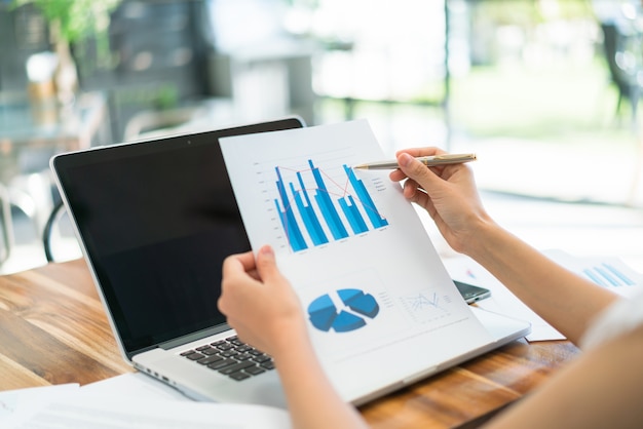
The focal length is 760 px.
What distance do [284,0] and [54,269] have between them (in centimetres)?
424

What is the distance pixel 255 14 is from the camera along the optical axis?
17.1 ft

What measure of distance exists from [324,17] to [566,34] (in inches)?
67.0

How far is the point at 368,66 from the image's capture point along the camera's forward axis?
4910mm

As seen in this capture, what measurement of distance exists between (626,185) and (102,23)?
3.09 meters

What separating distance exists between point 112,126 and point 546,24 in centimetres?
258

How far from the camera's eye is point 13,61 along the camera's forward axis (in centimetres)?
412

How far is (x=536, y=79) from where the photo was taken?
432 cm

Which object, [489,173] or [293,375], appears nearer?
[293,375]

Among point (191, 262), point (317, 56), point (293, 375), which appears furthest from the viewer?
point (317, 56)

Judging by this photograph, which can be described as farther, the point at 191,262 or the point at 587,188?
the point at 587,188

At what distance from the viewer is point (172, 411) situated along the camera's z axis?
2.68 ft

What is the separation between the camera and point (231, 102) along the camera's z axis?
4.82m

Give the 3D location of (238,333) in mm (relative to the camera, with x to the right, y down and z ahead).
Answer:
(-89, 128, 818)

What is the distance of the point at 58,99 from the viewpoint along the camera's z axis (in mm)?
3488

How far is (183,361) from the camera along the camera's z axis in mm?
911

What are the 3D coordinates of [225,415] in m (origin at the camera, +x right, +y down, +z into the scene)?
(-0.10, 0.21, 0.78)

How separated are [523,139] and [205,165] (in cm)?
381

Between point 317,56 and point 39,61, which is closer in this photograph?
point 39,61

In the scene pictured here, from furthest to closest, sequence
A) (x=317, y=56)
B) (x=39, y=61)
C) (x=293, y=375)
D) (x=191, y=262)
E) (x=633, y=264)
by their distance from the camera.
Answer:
(x=317, y=56)
(x=39, y=61)
(x=633, y=264)
(x=191, y=262)
(x=293, y=375)

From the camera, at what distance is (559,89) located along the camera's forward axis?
4297 millimetres

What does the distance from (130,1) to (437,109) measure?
1.95 metres

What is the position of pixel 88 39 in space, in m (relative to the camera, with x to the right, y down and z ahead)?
(-1.35, -1.02, 4.39)
